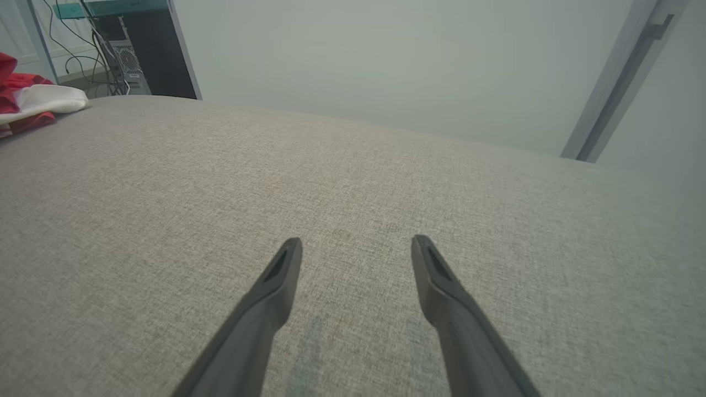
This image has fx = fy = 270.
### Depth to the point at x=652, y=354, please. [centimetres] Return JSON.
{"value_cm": 12}

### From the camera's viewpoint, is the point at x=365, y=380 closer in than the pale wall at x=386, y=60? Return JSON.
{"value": true}

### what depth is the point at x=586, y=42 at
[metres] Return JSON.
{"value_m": 0.43}

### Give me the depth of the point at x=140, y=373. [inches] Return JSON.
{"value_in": 5}

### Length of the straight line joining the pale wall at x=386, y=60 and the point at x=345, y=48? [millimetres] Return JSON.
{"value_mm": 92}

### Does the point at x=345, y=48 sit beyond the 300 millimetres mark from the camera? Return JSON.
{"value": true}

